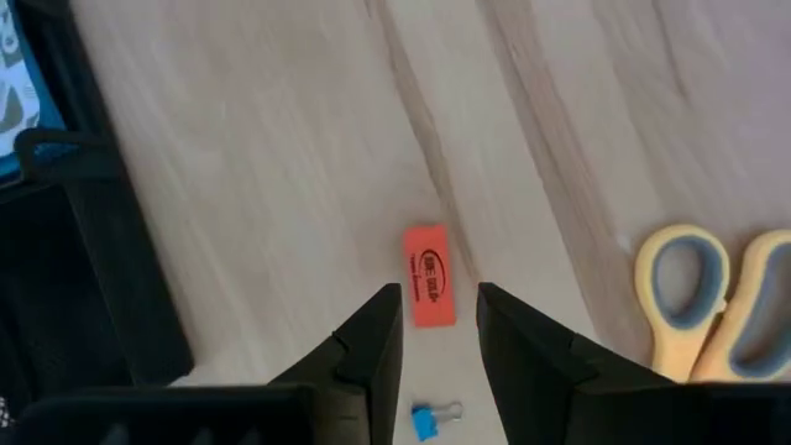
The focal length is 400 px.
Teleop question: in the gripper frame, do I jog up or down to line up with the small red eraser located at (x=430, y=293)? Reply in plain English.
It's down in the gripper's frame.
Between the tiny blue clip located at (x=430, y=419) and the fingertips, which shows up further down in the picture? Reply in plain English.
In the picture, the tiny blue clip located at (x=430, y=419) appears further down.
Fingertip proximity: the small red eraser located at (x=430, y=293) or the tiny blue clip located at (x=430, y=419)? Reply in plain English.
The small red eraser is closer.
